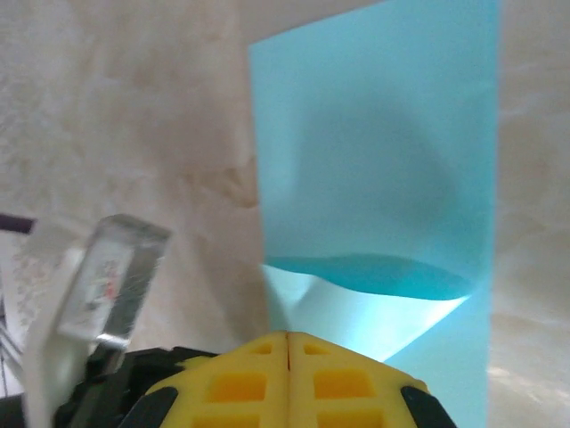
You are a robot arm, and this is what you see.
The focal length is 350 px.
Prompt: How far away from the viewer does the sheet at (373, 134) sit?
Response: Approximately 13.1 centimetres.

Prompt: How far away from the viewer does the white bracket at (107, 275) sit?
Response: Approximately 11.9 centimetres.

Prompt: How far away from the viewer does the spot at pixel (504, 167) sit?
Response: Approximately 10.7 centimetres.

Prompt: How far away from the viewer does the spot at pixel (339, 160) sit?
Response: Approximately 14.1 centimetres.

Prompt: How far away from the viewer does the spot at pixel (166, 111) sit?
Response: Approximately 20.9 centimetres.

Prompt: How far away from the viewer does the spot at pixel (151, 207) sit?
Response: Approximately 23.3 centimetres.

